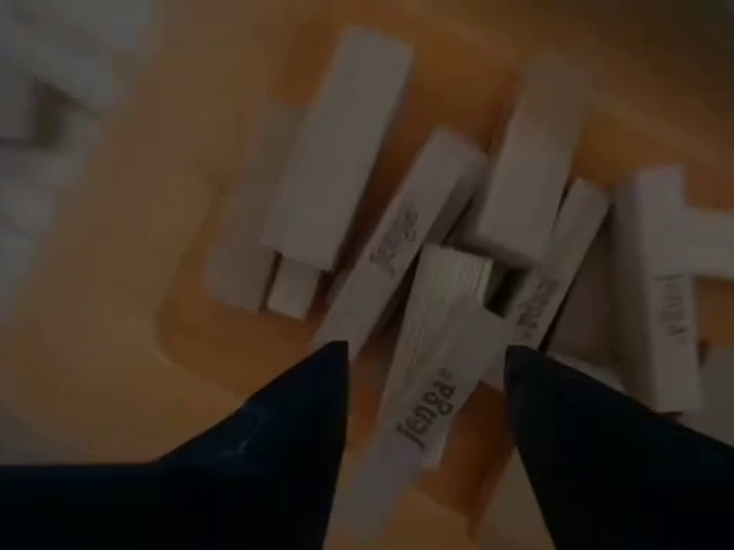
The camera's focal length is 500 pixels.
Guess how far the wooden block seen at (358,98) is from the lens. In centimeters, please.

15.2 cm

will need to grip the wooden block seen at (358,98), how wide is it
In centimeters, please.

2.5 cm

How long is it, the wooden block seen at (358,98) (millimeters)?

75 mm

